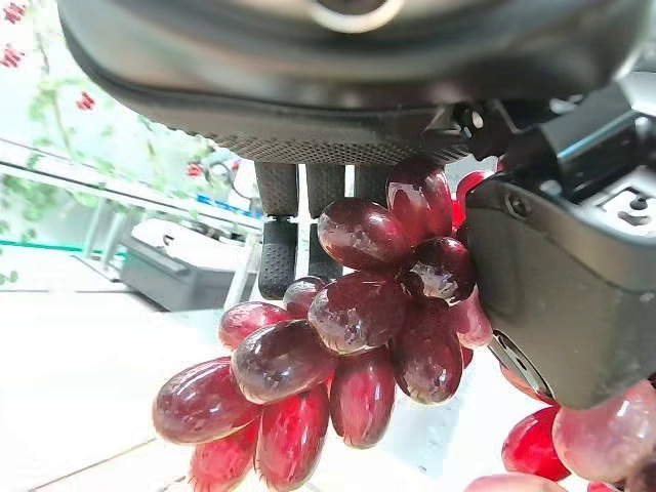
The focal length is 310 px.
What depth would a depth sensor at the camera report for the point at (x=295, y=255)? Answer: about 5.5 inches
What depth would a depth sensor at the camera report for the point at (x=484, y=204)? Answer: about 2.8 inches
What depth would a depth sensor at the camera report for the point at (x=350, y=88)? Answer: about 2.0 inches
What depth would a depth sensor at the camera report for the point at (x=432, y=147)? Answer: about 3.3 inches
What depth would a depth sensor at the camera report for the point at (x=283, y=384)? Answer: about 3.0 inches
What depth would a depth sensor at the camera report for the point at (x=410, y=142)? Answer: about 3.2 inches
If I drew a straight line from the point at (x=432, y=147) to the point at (x=484, y=204), how long would it be? Answer: about 0.9 inches
